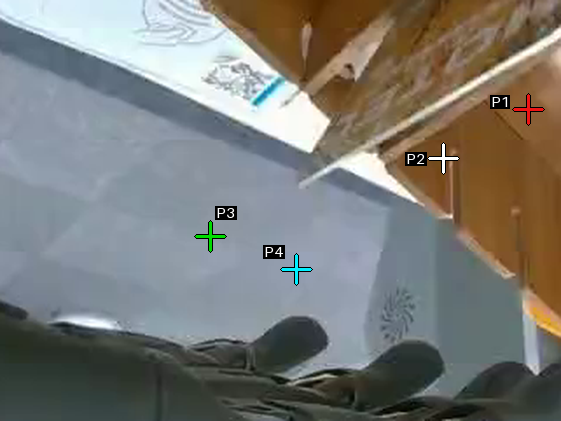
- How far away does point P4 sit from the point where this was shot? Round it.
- 2.4m
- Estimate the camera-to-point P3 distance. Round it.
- 2.3m
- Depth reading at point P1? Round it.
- 0.2m
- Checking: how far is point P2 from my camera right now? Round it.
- 0.2m
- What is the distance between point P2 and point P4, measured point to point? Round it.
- 2.3m
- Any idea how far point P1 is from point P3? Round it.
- 2.1m
